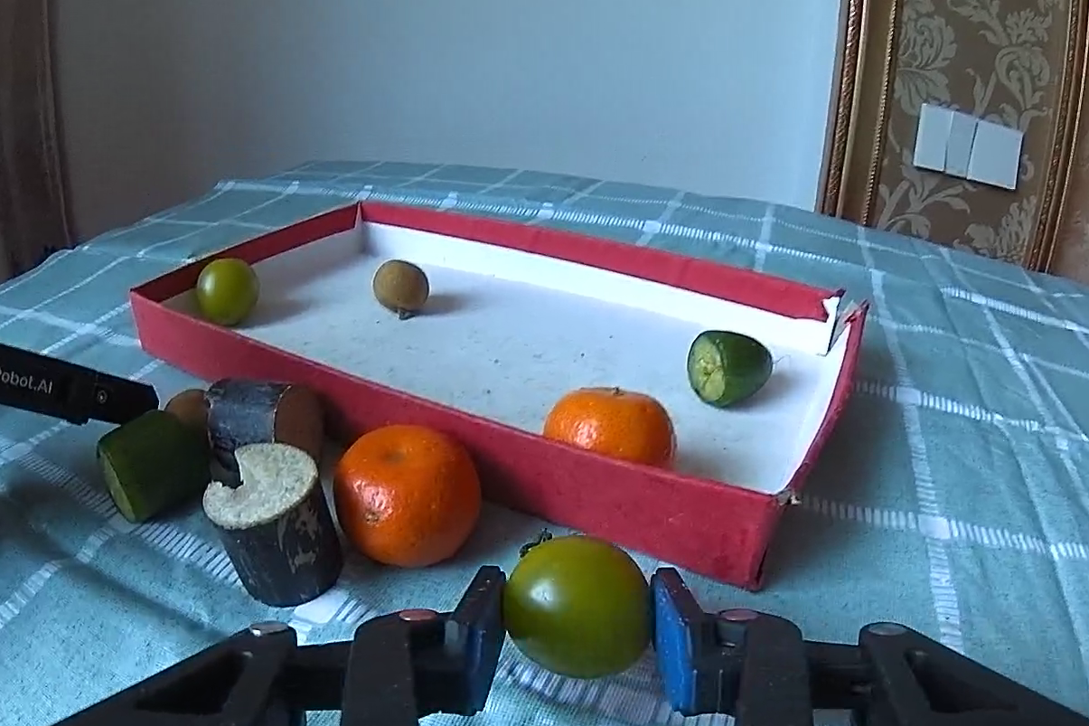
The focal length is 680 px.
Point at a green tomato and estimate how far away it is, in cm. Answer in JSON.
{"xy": [230, 282], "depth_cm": 31.2}
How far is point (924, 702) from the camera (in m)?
0.066
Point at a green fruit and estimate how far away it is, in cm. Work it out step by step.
Position in the image: (576, 596)
Edges: (577, 535), (577, 677)
Apparent span = 677 − 535 = 142 px
Real span ≈ 2.9 cm
Depth = focal length × real span / apparent span = 680 × 2.9 / 142 = 13.9 cm
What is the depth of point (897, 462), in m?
0.260
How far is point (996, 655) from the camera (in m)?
0.169
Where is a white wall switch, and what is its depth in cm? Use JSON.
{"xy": [998, 143], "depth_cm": 75.1}
